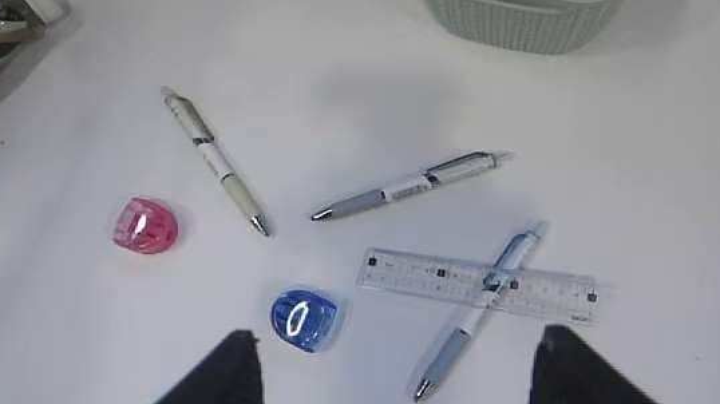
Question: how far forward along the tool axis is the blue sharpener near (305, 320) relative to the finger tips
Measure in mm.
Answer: Approx. 268 mm.

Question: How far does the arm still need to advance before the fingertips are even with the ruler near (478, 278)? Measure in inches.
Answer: About 11.2 in.

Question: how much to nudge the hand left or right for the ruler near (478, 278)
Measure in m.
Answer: Something like 0.063 m right.

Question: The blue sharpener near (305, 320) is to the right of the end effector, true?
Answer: Nope

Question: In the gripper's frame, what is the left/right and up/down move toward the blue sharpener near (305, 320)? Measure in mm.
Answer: Move 53 mm left and 174 mm down.

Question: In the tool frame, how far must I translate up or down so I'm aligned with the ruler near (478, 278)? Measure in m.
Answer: Go 0.155 m down.

